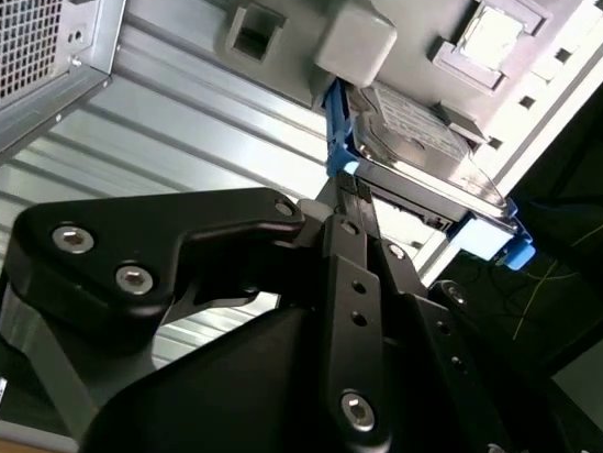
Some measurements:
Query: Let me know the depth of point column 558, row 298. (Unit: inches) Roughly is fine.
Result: 61 inches
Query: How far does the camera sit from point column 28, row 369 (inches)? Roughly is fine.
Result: 3 inches
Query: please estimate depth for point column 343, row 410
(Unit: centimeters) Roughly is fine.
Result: 6 centimeters
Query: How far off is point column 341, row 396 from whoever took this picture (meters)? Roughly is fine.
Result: 0.07 meters
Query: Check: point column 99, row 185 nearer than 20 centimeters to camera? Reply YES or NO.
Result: NO
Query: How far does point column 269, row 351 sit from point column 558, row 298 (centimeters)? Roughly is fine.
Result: 178 centimeters
